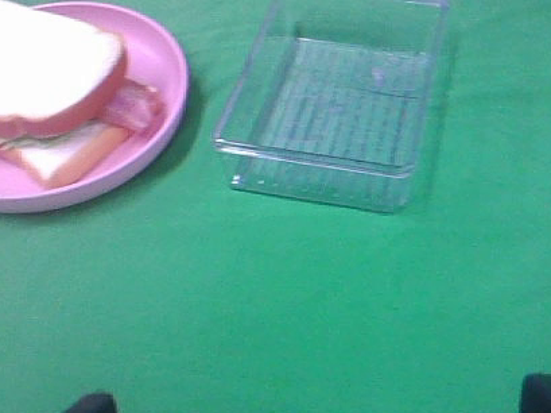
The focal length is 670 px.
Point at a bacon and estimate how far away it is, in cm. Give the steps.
Pixel: (135, 105)
Edges: (116, 95), (150, 122)
Span in pixels = sqrt((150 - 116)^2 + (122 - 95)^2) = 43 px
True span ≈ 3.0 cm
Depth = focal length * true span / span in pixels = 670 * 3.0 / 43 = 46.7 cm
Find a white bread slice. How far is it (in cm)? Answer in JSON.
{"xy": [24, 72], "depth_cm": 46.6}
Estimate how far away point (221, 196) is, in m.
0.466
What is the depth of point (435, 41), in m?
0.539
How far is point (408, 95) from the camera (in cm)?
52.4
